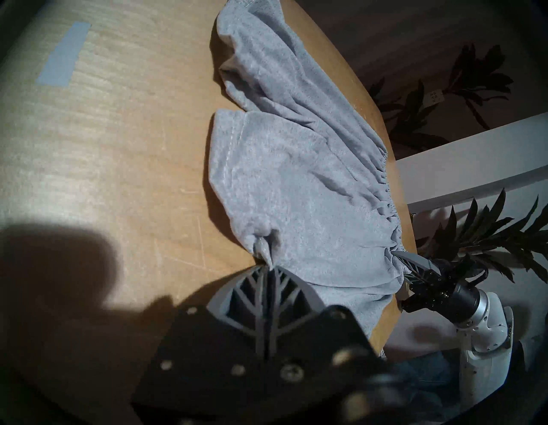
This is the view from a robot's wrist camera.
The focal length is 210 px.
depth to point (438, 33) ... 0.81 m
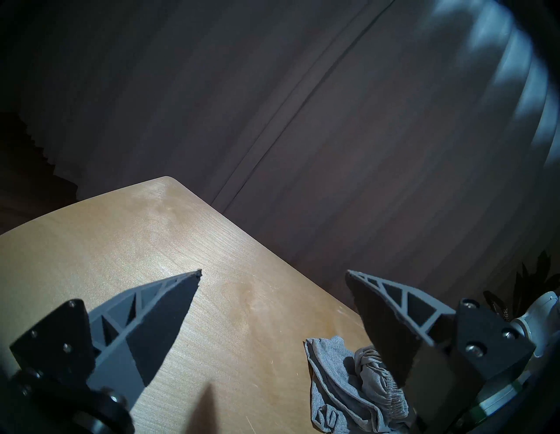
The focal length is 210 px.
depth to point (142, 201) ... 0.32 m
